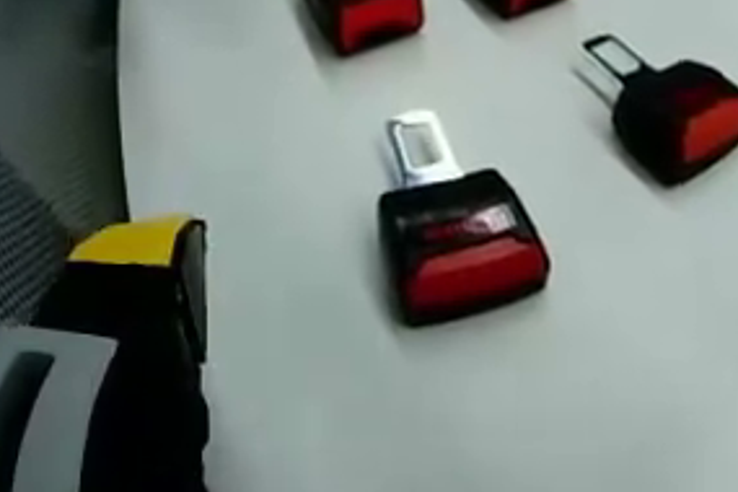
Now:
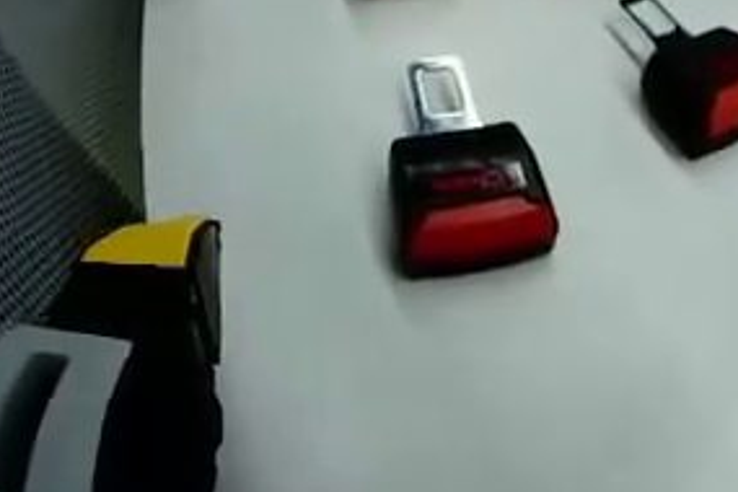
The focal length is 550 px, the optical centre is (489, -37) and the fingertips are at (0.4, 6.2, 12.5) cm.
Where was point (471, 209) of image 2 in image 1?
[464, 253]
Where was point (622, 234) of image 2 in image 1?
[609, 264]
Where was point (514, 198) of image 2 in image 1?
[504, 239]
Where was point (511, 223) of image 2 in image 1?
[503, 264]
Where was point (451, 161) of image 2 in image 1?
[440, 211]
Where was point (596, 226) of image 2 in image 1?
[583, 260]
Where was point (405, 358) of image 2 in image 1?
[406, 402]
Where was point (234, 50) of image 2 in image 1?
[210, 117]
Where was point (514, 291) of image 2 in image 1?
[510, 328]
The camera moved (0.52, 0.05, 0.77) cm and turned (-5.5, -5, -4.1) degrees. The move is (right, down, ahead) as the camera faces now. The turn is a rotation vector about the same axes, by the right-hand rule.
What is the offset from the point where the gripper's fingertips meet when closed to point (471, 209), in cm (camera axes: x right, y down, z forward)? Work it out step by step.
In image 1: (464, 253)
Lens distortion: too large to triangulate
Depth ≈ 15.6 cm
Right of the camera ≈ -0.5 cm
Down from the camera ≈ 7.5 cm
Offset = (right, down, depth) − fingertips = (-0.5, 7.5, 15.6) − (0.4, 6.2, 12.5) = (-0.9, 1.3, 3.1) cm
Would the fingertips close on that exact spot? no
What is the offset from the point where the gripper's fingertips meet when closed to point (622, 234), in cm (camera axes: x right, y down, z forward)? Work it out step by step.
In image 1: (609, 264)
Lens distortion: too large to triangulate
Depth ≈ 17.7 cm
Right of the camera ≈ 4.8 cm
Down from the camera ≈ 9.8 cm
Offset = (right, down, depth) − fingertips = (4.8, 9.8, 17.7) − (0.4, 6.2, 12.5) = (4.4, 3.6, 5.2) cm
Would the fingertips close on that exact spot? no
